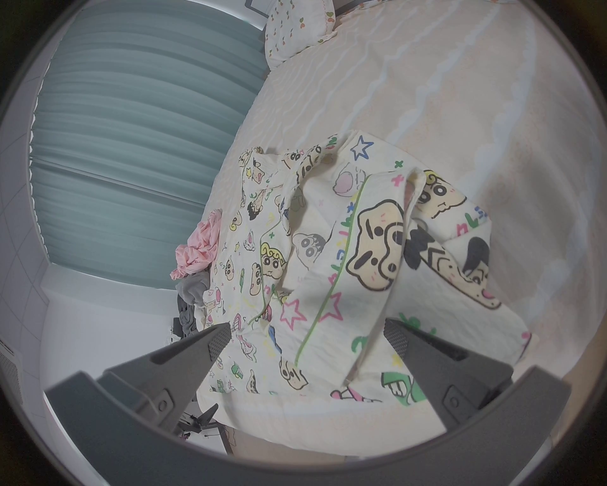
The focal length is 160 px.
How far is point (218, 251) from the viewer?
1.683ft

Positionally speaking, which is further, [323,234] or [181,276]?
[181,276]

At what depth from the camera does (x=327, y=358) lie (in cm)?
10.1

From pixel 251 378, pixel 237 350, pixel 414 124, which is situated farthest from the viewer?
pixel 237 350

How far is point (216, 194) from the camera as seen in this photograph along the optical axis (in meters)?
0.863

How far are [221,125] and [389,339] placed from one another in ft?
5.439

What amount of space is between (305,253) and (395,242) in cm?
10.0

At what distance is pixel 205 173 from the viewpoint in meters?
1.339

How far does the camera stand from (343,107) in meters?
0.173

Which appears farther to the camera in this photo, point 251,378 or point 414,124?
point 251,378

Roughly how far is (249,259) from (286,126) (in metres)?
0.276

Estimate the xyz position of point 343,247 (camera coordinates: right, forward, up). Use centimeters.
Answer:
(2.8, 11.3, -0.3)

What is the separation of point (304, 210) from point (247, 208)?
162mm

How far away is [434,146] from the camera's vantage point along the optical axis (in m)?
0.090

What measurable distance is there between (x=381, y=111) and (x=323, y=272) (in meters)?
0.169

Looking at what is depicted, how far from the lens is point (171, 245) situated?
163.5 cm

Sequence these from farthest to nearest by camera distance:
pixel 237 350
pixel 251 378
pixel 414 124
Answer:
pixel 237 350, pixel 251 378, pixel 414 124

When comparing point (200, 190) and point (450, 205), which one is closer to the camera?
point (450, 205)

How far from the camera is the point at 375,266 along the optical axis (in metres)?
0.093

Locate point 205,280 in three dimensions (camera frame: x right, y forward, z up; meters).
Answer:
(-0.360, 0.540, -0.136)

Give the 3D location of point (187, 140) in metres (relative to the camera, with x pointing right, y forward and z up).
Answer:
(-0.991, 1.076, 0.878)

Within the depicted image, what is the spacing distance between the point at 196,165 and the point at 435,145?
1712 mm

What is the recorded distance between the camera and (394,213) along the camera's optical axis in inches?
3.54
